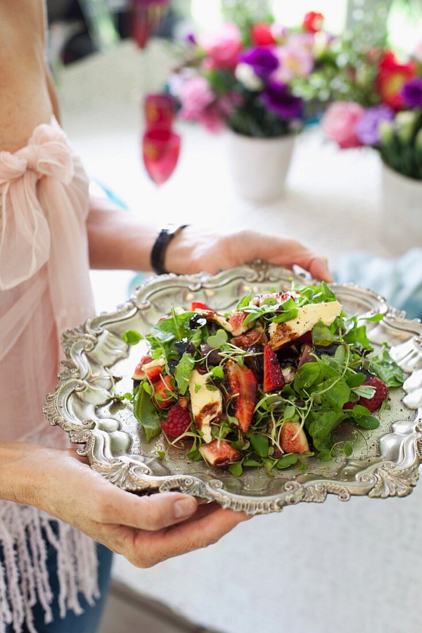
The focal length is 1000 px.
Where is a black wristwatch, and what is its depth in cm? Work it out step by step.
Position in the image: (163, 246)
Edges: (153, 271), (172, 224)
Size in pixels = √((172 − 153)² + (271 − 224)²) = 51 px
Actual size ≈ 4.0 cm
Depth = focal length × actual size ÷ size in pixels = 1000 × 4.0 ÷ 51 = 78.4 cm
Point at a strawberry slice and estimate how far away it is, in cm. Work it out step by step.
Position in the image: (241, 392)
Edges: (233, 361), (246, 431)
Size in pixels = √((246 − 233)² + (431 − 361)²) = 71 px
Actual size ≈ 4.4 cm
Depth = focal length × actual size ÷ size in pixels = 1000 × 4.4 ÷ 71 = 62.0 cm
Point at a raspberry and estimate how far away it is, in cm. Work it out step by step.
Position in the image: (376, 397)
Edges: (344, 408), (384, 383)
Size in pixels = √((384 − 344)² + (408 − 383)²) = 47 px
Actual size ≈ 3.1 cm
Depth = focal length × actual size ÷ size in pixels = 1000 × 3.1 ÷ 47 = 66.0 cm
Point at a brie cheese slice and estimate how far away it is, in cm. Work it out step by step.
Position in the image: (204, 404)
Edges: (196, 369), (210, 441)
Size in pixels = √((210 − 196)² + (441 − 369)²) = 73 px
Actual size ≈ 4.4 cm
Depth = focal length × actual size ÷ size in pixels = 1000 × 4.4 ÷ 73 = 60.3 cm
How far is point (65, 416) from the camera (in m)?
0.611
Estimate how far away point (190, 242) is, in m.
0.787
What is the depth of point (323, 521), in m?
0.950
